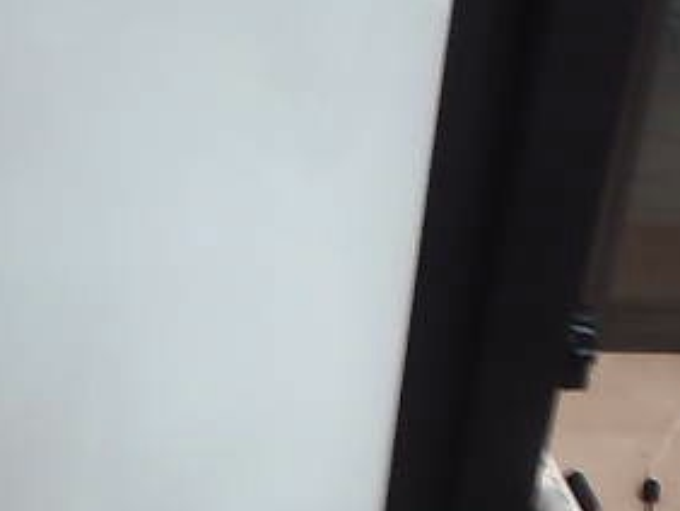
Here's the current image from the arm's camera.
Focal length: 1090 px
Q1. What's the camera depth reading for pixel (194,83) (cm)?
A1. Around 23.5 cm.

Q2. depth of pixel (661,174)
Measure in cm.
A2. Around 205.6 cm.

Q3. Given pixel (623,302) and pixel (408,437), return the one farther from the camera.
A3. Pixel (623,302).

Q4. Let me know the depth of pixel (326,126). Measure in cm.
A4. Around 24.1 cm.

